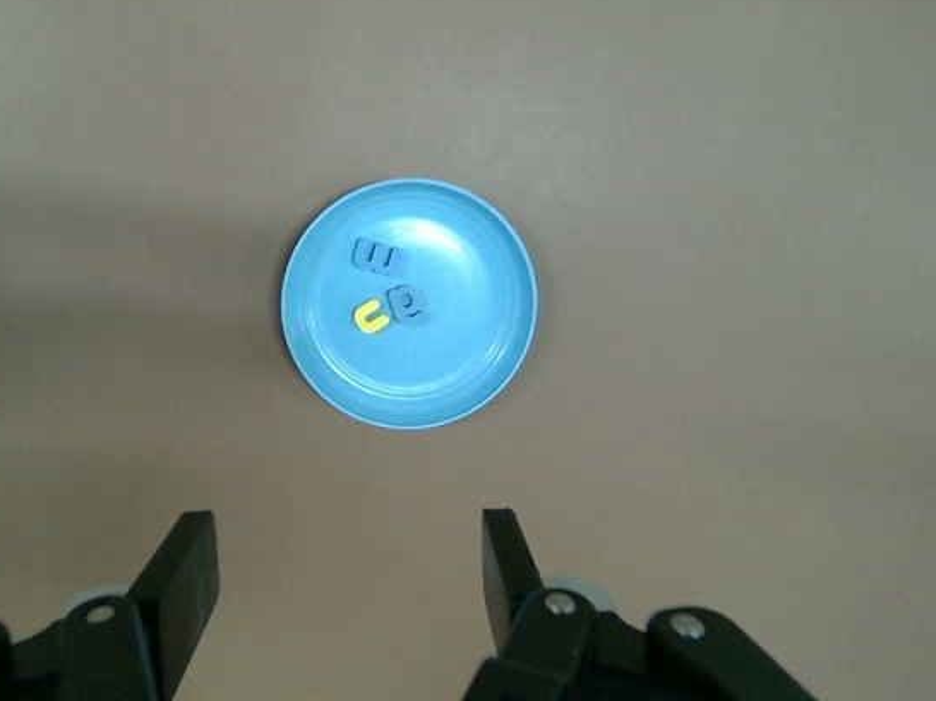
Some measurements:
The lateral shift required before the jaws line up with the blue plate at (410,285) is 28 mm to the right.
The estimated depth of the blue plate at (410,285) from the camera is 526 mm.
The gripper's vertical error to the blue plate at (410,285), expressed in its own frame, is 23 mm up.
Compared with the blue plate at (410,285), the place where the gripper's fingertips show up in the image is lower.
